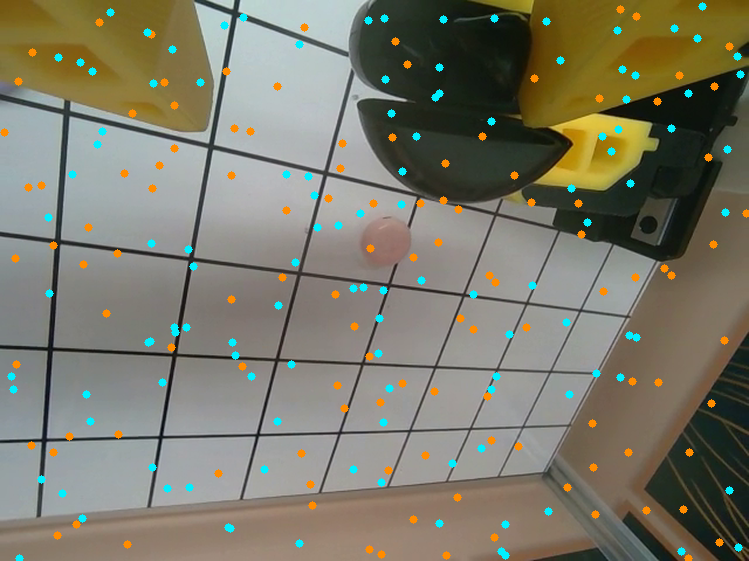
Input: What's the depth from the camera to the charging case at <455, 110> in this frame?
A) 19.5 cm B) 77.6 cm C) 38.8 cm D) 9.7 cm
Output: D)
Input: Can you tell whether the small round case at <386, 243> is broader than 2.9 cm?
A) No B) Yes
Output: B)
